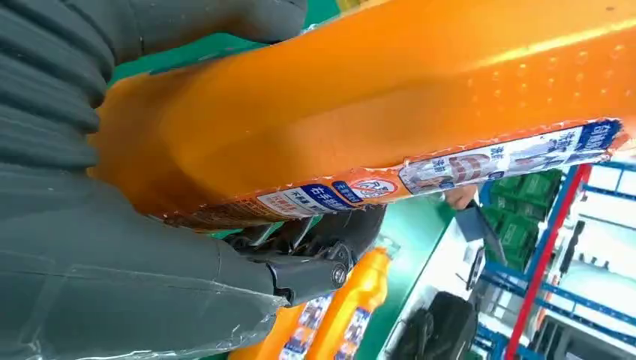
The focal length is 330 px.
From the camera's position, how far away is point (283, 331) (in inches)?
14.24

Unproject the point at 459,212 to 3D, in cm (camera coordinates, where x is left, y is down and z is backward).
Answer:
(-38.1, 8.1, -87.0)

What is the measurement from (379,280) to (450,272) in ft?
1.92

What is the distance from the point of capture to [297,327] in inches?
14.64

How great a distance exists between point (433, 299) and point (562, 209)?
2048 millimetres

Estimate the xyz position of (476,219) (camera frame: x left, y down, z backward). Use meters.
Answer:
(-0.436, 0.102, -0.887)

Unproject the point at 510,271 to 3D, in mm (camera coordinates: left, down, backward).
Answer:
(-1394, 643, -2328)

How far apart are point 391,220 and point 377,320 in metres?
0.24

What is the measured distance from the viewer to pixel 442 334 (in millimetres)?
813

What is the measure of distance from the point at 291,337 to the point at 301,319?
0.071ft

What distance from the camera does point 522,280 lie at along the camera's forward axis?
228.9cm

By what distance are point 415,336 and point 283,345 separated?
0.51 metres

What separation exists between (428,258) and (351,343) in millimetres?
407

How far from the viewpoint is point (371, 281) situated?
0.49 meters

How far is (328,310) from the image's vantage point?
470 mm

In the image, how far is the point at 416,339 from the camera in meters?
0.75

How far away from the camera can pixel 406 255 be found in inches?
27.62

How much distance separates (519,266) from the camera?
2379 millimetres
